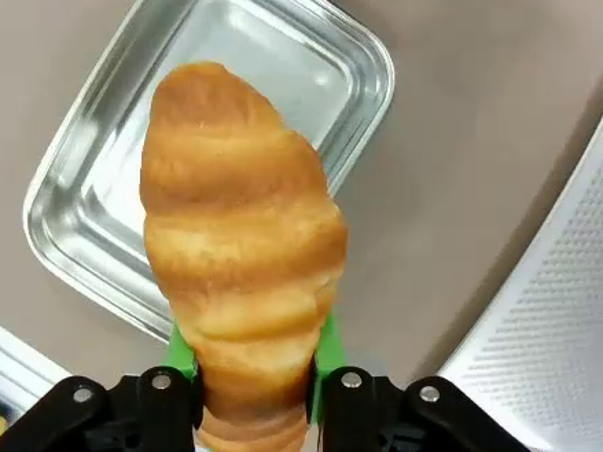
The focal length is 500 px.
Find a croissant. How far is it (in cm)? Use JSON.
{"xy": [245, 246], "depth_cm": 10.2}
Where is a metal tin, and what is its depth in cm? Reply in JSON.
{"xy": [80, 205], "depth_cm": 27.6}
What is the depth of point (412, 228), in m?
0.292
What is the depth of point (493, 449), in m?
0.079
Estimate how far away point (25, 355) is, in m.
0.460
